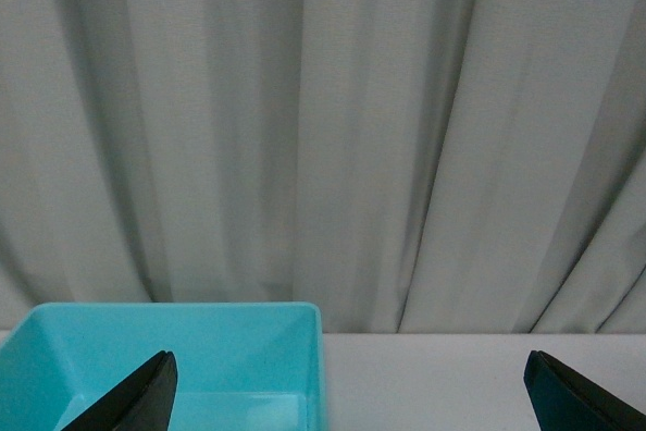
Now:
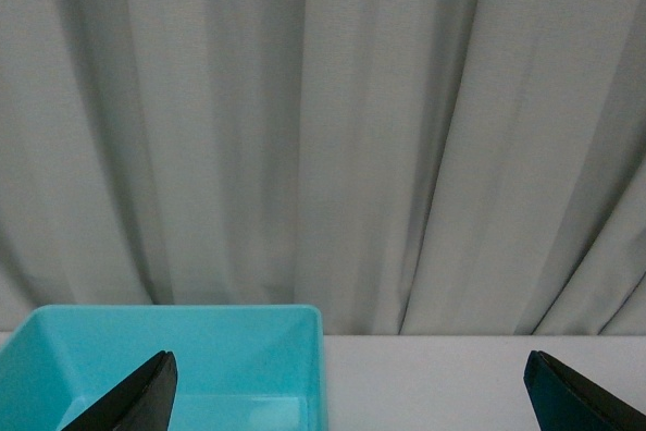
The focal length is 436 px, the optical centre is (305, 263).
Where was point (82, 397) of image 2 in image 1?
[81, 396]
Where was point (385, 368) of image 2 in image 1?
[384, 366]
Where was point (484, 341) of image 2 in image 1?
[482, 339]
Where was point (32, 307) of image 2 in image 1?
[30, 305]
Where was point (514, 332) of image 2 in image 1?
[513, 330]
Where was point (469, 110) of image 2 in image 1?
[467, 108]
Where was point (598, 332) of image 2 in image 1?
[596, 330]
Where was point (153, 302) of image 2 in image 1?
[152, 299]
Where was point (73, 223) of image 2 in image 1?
[72, 221]
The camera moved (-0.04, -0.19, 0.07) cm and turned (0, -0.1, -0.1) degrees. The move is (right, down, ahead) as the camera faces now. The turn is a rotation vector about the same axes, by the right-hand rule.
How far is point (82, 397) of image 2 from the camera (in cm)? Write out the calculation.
In image 1: (81, 396)
Lens distortion: small
Corrected for the turn = (81, 396) rotated by (0, 0.1, 0.1) degrees = (82, 395)
Disparity in y = 395 - 397 = -2 px, too small to triangulate
Depth by eye ~ 40.8 cm
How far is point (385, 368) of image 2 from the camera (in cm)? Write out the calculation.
In image 1: (384, 366)
Lens distortion: small
Corrected for the turn = (384, 366) rotated by (0, 0.1, 0.1) degrees = (385, 366)
Disparity in y = 366 - 368 = -2 px, too small to triangulate
Depth by eye ~ 46.3 cm
